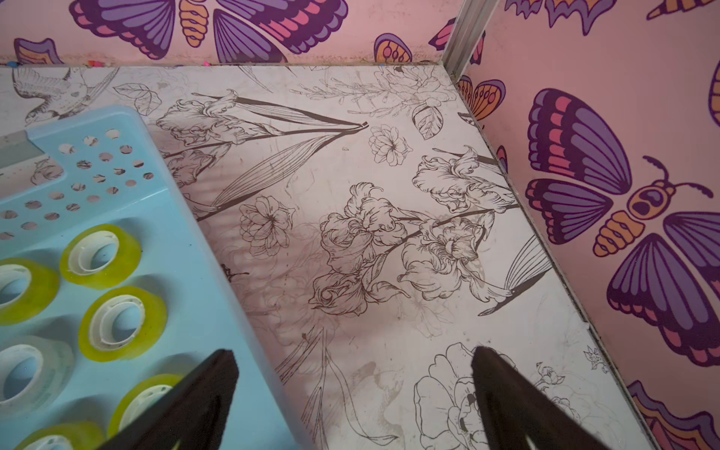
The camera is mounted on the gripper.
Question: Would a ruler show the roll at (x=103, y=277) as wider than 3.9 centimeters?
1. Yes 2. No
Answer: 1. Yes

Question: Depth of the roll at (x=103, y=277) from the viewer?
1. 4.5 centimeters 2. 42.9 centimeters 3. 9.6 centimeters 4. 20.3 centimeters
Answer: 4. 20.3 centimeters

